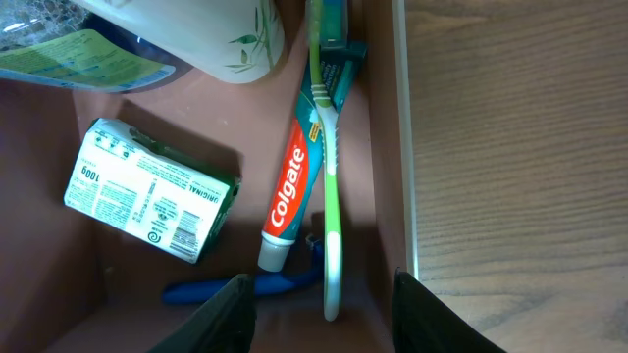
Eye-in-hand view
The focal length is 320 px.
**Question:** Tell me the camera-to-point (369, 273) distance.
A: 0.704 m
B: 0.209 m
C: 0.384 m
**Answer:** B

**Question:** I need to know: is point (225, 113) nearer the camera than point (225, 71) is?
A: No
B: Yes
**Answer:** A

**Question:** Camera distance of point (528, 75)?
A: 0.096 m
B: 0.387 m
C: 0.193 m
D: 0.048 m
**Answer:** C

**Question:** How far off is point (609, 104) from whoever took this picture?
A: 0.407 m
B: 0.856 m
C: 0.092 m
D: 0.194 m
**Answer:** D

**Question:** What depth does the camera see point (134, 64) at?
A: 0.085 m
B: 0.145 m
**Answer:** B

